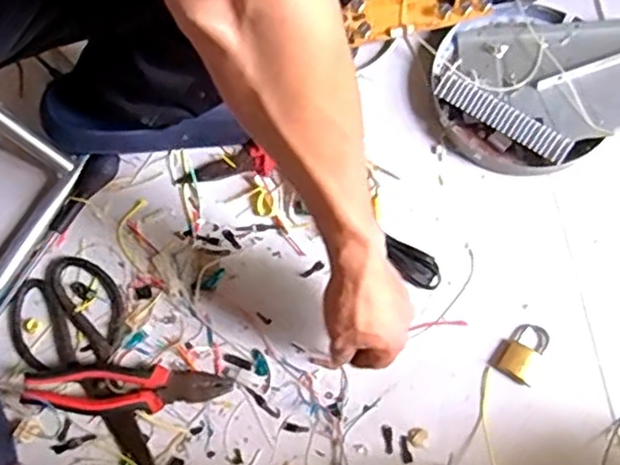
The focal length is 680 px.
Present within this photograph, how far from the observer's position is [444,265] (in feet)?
2.32

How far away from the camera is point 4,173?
750 mm

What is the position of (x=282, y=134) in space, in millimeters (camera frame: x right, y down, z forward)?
(-17, -59, 408)

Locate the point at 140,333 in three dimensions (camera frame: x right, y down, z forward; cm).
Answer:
(-17.0, 10.1, 68.6)

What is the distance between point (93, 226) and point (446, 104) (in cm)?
40.3

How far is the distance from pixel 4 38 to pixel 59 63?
0.37 metres

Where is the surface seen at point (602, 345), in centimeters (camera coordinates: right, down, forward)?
(29.3, 11.3, 68.3)

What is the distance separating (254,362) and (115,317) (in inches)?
5.86

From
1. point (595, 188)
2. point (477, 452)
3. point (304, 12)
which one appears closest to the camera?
point (304, 12)

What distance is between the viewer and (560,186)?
0.72 metres

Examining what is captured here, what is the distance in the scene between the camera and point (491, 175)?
73.5 centimetres

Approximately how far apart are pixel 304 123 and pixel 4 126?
0.41m

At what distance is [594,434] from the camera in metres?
0.66

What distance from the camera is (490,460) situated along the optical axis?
2.111ft

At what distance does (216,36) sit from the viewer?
36.4 cm

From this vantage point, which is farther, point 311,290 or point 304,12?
point 311,290

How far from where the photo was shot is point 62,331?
27.05 inches

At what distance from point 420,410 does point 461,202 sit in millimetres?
223

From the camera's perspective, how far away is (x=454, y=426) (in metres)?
0.66

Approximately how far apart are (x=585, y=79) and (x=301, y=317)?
1.305 ft

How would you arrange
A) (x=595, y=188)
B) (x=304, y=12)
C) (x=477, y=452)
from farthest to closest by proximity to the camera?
1. (x=595, y=188)
2. (x=477, y=452)
3. (x=304, y=12)

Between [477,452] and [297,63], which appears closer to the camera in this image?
[297,63]

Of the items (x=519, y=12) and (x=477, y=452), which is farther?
(x=519, y=12)
